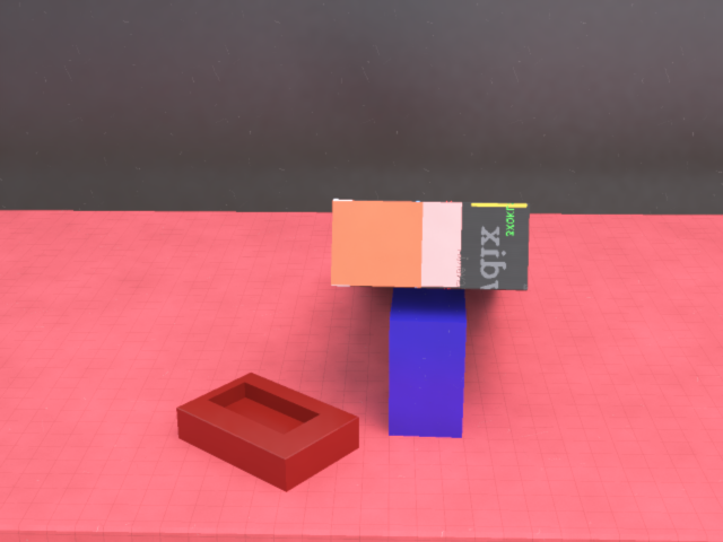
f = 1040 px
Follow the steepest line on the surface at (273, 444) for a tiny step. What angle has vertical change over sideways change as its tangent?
0°
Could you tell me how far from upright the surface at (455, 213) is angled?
22°
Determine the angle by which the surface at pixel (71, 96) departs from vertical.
0°
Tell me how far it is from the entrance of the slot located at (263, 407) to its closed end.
1.0 centimeters
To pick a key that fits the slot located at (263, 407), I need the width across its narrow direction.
3.0 centimeters
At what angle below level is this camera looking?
21°
